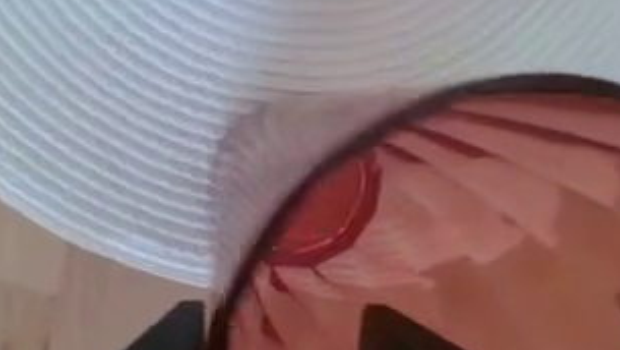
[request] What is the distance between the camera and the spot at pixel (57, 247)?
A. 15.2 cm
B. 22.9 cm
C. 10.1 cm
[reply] B
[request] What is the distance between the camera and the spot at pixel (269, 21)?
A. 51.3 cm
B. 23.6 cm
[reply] B
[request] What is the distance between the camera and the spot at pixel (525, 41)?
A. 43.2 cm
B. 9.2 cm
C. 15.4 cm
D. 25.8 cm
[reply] D
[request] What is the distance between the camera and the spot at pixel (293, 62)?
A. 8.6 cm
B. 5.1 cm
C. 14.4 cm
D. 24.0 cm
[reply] D
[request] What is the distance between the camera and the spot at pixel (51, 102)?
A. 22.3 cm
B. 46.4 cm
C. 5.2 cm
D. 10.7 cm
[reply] A
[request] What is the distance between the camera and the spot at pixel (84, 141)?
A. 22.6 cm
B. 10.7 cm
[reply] A
